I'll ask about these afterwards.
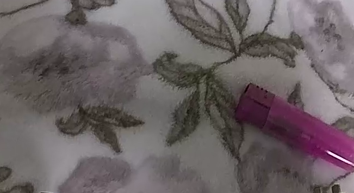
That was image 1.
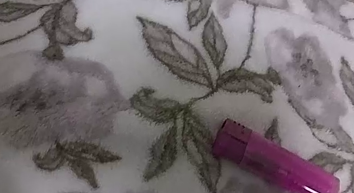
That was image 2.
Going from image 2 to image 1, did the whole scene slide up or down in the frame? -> up
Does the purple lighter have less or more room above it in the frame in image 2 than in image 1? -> more
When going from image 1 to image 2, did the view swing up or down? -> up
